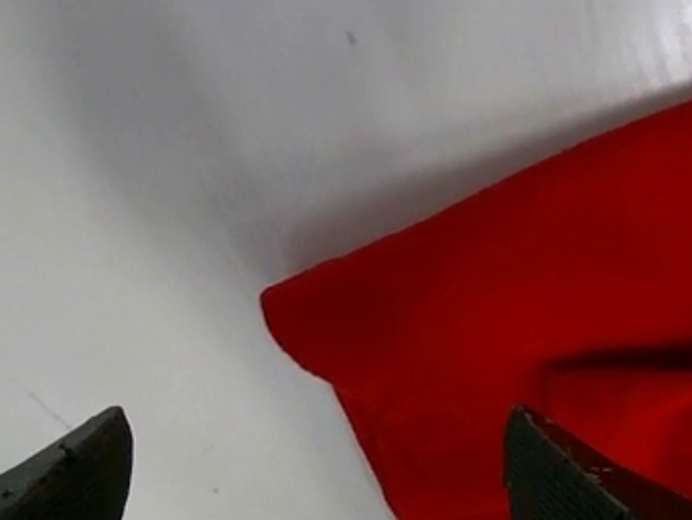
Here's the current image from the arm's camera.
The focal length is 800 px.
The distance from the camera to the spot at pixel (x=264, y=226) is 0.19 metres.
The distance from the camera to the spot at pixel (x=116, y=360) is 0.23 metres.
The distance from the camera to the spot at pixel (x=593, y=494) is 0.10 metres.
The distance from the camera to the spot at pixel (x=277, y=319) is 0.19 metres.
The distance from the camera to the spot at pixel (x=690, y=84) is 0.15 metres.
